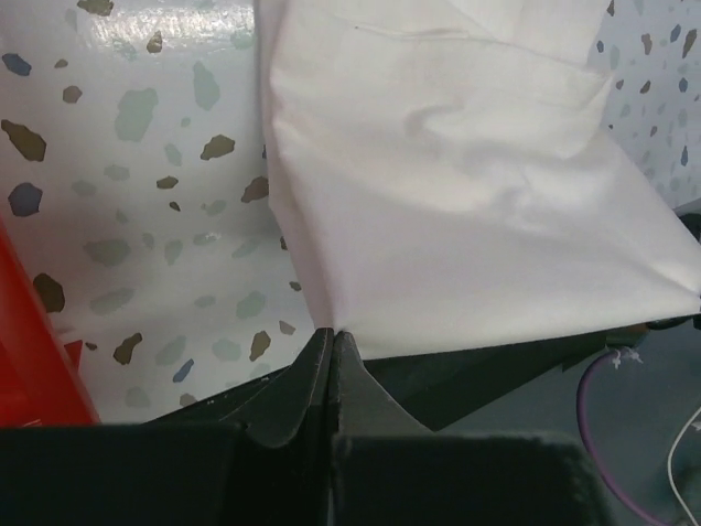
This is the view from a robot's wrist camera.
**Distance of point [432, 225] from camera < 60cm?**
Yes.

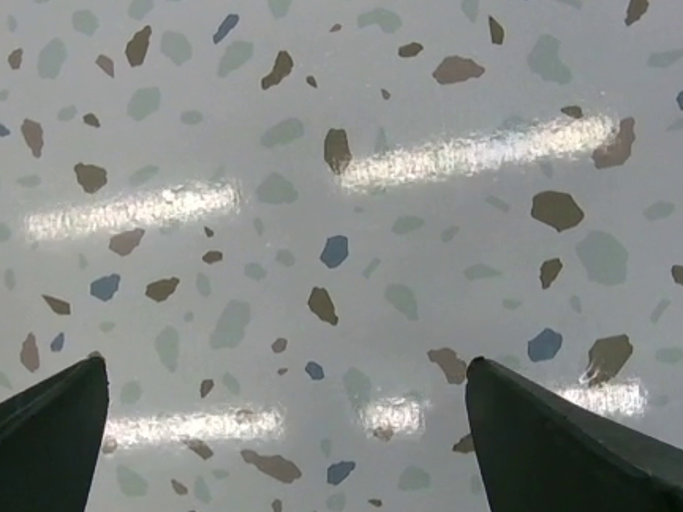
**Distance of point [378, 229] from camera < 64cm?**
Yes.

